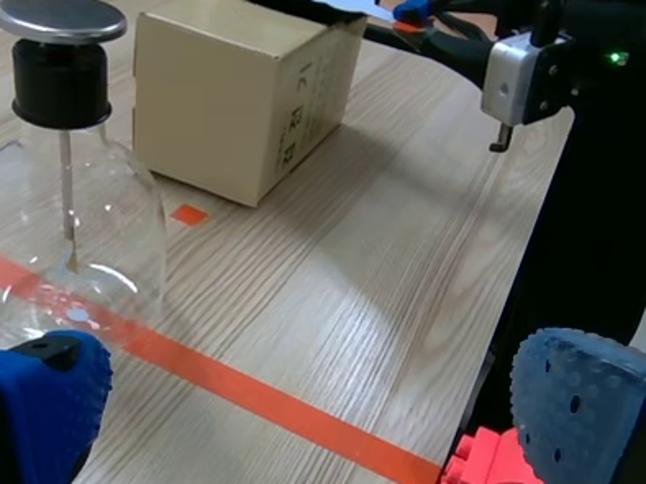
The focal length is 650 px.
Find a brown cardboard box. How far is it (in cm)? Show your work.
Position in the image: (243, 82)
Edges: (196, 186), (263, 6)
Span in the image = √((263 - 196)² + (186 - 6)²) = 192 px
Physical span ≈ 12.5 cm
Depth = focal length × physical span / span in the image = 650 × 12.5 / 192 = 42.3 cm
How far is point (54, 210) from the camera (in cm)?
27.6
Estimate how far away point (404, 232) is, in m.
0.443
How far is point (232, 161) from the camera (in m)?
0.423
